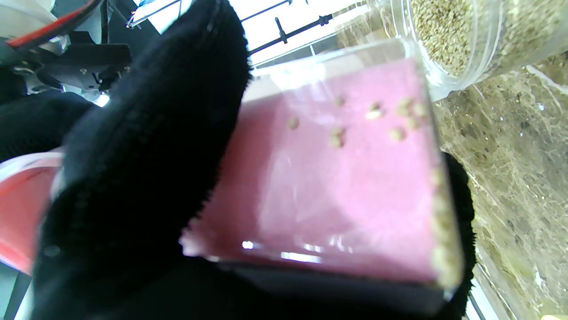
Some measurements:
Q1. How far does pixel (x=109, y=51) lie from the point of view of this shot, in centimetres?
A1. roughly 18.7 cm

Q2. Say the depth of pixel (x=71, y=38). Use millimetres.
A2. roughly 174 mm

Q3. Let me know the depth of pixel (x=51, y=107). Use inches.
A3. roughly 5.3 in

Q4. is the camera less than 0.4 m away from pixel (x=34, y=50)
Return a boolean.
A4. true

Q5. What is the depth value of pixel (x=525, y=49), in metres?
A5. roughly 0.102 m

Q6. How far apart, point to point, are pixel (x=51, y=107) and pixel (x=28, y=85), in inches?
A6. roughly 2.4 in

